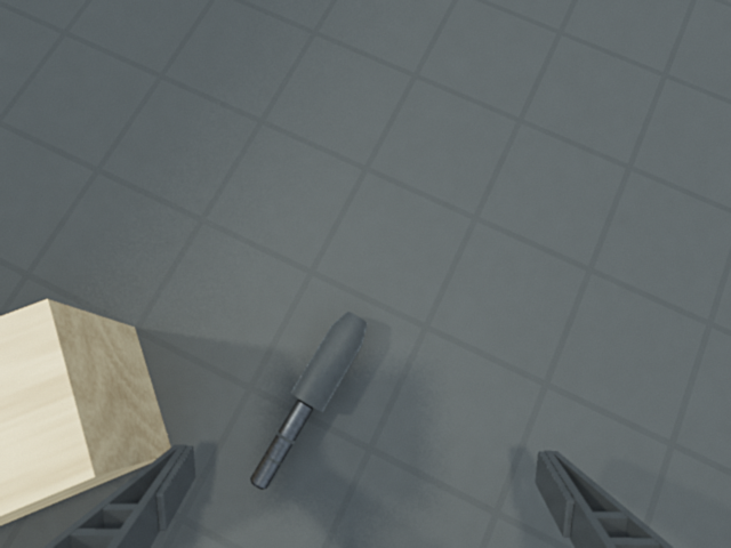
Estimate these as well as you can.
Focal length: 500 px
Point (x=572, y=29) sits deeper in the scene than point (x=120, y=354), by 5 cm.
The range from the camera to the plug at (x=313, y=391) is 16 cm.
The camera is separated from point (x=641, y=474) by 17 cm.
